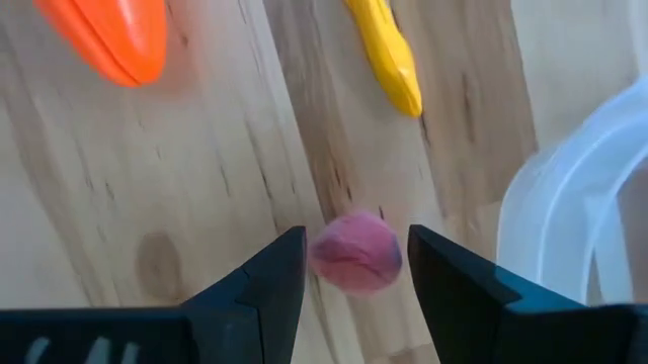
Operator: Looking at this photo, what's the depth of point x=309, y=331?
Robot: Approximately 129mm.
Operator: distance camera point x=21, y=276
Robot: Approximately 121mm.
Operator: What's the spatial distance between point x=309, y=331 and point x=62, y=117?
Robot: Approximately 120mm.
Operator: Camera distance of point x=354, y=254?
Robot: Approximately 114mm.
